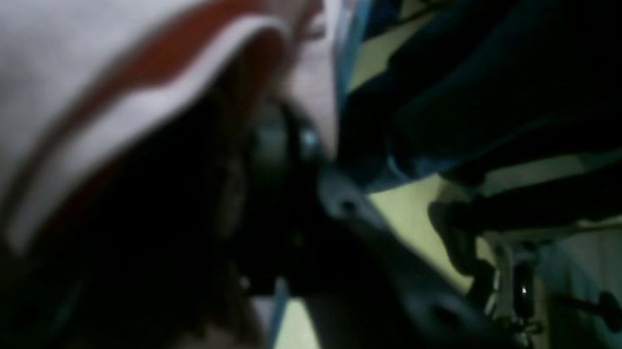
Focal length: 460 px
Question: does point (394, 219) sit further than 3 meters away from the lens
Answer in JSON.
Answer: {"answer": false}

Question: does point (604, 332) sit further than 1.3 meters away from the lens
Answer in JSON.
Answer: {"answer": true}

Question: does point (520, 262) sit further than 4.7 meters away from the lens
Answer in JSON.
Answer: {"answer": false}

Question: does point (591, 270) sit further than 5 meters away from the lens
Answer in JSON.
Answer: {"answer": false}

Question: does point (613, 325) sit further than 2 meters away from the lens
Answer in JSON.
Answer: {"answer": true}

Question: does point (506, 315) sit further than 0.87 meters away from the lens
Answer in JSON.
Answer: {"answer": true}

